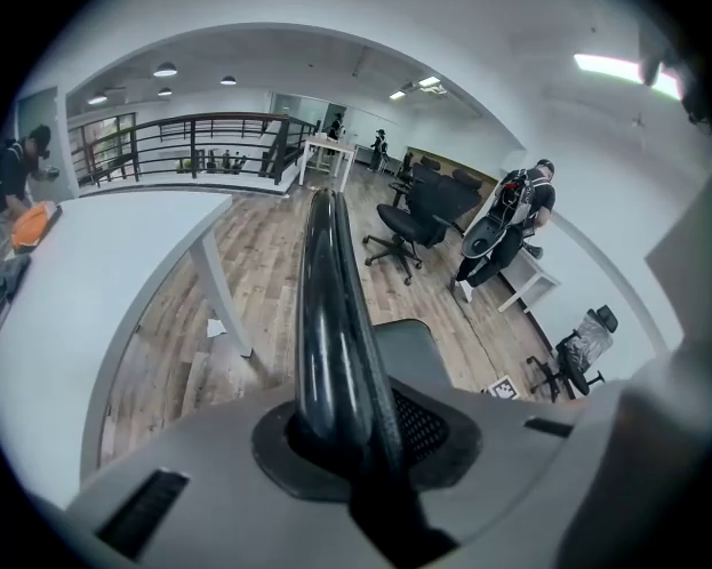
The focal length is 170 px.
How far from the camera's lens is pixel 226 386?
633 mm

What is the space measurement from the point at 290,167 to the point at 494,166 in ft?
13.484

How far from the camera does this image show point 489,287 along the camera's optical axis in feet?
7.165

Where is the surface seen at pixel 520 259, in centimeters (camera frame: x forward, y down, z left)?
(223.7, -43.0, -277.7)

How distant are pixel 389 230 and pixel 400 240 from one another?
734 mm

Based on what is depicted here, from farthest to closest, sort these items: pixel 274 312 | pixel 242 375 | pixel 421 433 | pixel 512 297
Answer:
1. pixel 512 297
2. pixel 274 312
3. pixel 242 375
4. pixel 421 433

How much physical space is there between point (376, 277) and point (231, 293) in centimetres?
111.9

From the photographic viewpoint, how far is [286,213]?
6.037ft

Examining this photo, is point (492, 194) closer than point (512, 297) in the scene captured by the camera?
No

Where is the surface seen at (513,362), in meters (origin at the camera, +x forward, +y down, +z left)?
(1.264, 0.781, -1.572)

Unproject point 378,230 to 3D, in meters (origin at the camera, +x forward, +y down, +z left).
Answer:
(2.190, -0.711, -0.296)

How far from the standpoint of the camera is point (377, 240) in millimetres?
1750

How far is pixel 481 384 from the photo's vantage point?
3.323ft

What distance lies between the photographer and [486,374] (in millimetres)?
1091

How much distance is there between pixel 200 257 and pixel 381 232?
2.053 metres

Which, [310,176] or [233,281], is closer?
[233,281]

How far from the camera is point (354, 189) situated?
329.1 centimetres

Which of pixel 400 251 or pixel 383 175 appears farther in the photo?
pixel 383 175

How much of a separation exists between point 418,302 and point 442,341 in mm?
387

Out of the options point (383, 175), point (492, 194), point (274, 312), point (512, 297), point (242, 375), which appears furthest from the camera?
point (383, 175)

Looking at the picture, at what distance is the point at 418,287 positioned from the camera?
1.594 m

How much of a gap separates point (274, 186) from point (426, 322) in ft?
8.293

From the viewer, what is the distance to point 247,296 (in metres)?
1.000
